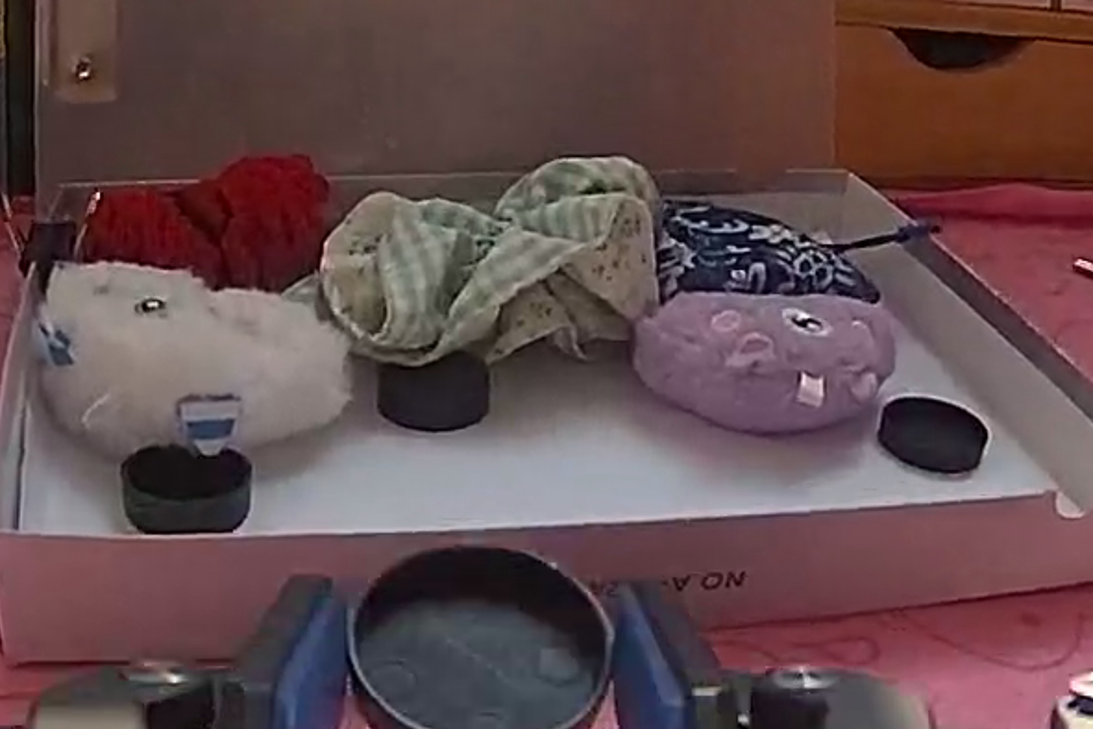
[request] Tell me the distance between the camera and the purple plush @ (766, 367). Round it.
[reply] Roughly 0.38 metres.
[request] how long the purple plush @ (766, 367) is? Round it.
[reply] Roughly 0.08 metres.
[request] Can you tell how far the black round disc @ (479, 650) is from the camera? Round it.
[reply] Roughly 0.15 metres.
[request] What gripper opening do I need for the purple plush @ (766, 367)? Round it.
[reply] Roughly 0.04 metres.
